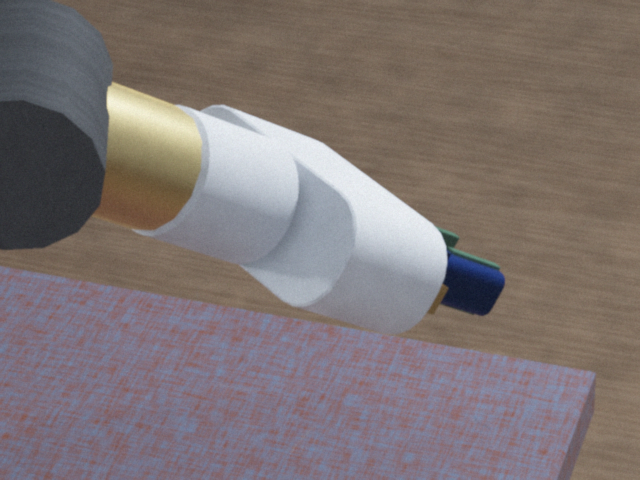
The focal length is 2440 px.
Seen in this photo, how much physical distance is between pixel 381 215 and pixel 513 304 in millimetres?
1294

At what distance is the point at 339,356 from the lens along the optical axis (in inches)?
48.03

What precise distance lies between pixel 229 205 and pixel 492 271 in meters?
0.163

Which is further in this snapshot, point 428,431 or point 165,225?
point 428,431

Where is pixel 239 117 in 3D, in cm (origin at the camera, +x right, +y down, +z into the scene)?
(-3.3, -5.0, 100.5)

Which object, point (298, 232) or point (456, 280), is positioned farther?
point (456, 280)

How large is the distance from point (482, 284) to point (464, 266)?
0.050ft

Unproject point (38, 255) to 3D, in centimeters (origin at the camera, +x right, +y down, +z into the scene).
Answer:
(-26.9, 1.5, 233.3)

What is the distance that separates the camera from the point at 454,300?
1049mm

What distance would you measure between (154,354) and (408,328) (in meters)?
0.264

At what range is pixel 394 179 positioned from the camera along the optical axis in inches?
95.07

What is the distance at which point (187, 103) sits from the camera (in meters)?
2.537

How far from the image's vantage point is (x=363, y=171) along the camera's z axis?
2.428 m

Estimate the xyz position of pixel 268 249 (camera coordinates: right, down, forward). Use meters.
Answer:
(-0.020, 0.004, 0.969)

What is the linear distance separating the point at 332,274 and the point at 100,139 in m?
0.123

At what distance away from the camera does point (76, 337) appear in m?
1.239

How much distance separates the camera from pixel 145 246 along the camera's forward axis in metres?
2.339

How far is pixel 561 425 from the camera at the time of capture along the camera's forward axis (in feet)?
3.846

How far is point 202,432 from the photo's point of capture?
117.7 centimetres

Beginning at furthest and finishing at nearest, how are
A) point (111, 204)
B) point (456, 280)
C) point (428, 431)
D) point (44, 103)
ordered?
point (428, 431) > point (456, 280) > point (111, 204) > point (44, 103)

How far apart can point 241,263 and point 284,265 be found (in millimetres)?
21

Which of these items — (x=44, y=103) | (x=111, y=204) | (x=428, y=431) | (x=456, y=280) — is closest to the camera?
(x=44, y=103)
